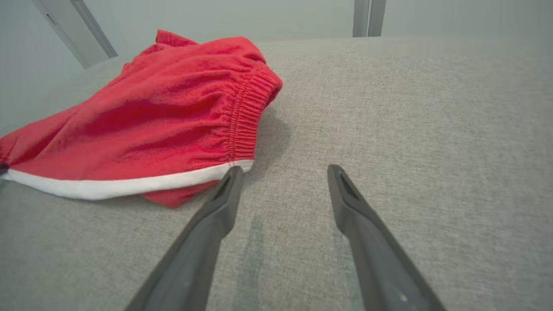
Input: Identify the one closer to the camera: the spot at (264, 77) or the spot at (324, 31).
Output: The spot at (264, 77).
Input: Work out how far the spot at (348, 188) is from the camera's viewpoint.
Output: 0.092m.
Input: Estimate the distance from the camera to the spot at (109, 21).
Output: 0.783m.
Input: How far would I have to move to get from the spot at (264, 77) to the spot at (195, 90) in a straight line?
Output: 0.046m.
